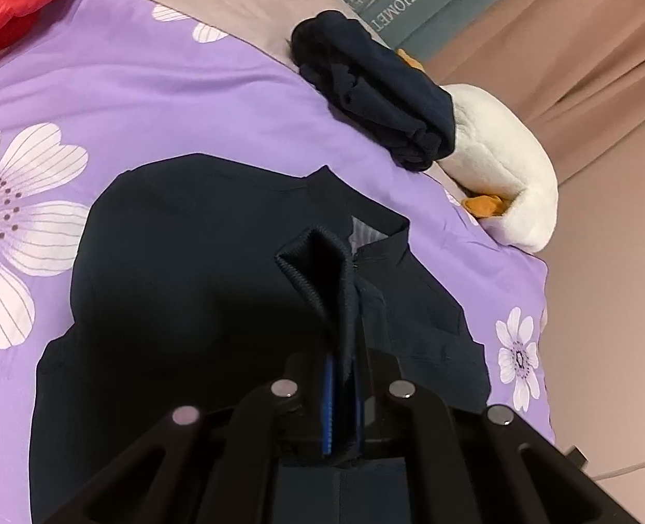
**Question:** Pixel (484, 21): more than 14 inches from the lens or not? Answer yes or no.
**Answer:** yes

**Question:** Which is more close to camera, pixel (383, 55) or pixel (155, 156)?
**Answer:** Checking pixel (383, 55) against pixel (155, 156), the one with less depth is pixel (155, 156).

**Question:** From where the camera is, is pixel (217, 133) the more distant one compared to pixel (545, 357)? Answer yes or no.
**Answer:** no

